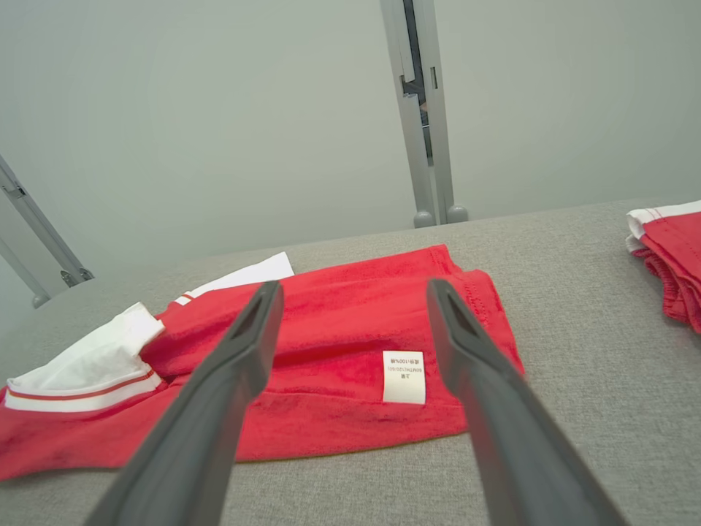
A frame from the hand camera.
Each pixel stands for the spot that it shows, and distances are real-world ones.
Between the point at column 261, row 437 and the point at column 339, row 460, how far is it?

About 5.3 cm.

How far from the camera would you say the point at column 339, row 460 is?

Depth: 21.8 cm.

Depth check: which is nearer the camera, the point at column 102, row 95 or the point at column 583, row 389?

Closer: the point at column 583, row 389

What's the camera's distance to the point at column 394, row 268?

Roughly 34.4 cm.

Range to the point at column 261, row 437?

I'd say 23.2 cm.

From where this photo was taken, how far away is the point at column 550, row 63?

About 57.7 cm from the camera.

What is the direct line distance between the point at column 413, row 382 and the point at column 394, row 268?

Roughly 14.0 cm.

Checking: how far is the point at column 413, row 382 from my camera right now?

Somewhere near 22.2 cm.

